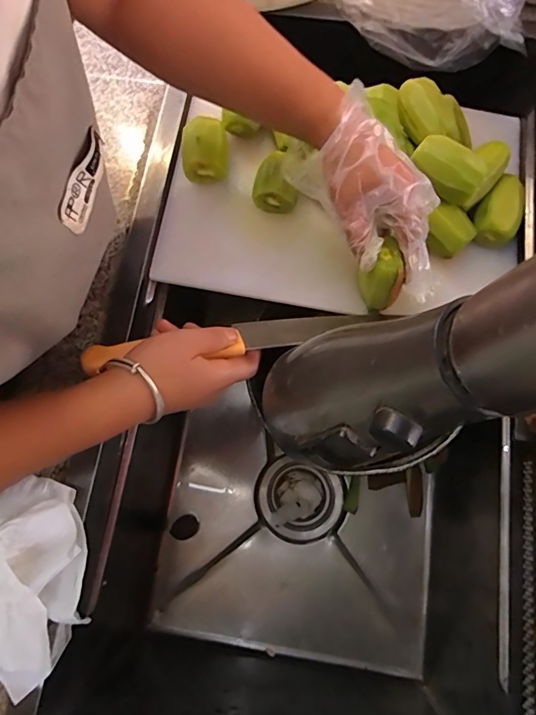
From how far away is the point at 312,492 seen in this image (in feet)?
2.001

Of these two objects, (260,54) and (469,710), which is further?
(469,710)

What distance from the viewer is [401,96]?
0.428 m

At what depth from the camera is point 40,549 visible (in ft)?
1.106

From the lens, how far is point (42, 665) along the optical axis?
313mm

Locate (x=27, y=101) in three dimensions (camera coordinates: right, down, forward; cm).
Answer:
(-11.2, -11.9, 20.4)

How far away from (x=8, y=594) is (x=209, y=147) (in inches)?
15.86

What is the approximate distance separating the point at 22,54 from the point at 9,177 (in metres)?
0.053

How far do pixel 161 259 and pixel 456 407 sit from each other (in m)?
0.380

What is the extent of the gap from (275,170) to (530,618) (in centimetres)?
43.1

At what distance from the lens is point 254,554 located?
56.6 centimetres

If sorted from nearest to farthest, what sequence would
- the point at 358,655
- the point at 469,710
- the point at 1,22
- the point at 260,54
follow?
the point at 1,22 → the point at 260,54 → the point at 469,710 → the point at 358,655

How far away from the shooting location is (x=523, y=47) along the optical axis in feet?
1.499

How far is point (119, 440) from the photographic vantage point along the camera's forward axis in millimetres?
425

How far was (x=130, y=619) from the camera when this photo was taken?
0.521 m

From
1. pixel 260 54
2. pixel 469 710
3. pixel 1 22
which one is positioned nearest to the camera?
pixel 1 22

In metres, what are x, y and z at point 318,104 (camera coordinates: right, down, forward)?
(0.038, -0.192, 0.334)

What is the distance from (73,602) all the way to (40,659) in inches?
1.55

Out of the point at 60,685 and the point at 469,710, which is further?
the point at 469,710

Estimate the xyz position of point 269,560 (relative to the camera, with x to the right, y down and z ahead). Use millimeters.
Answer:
(1, 261, 564)

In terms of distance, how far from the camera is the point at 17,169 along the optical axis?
21.5 cm

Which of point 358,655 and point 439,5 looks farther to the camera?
point 358,655

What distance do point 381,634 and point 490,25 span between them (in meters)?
0.676
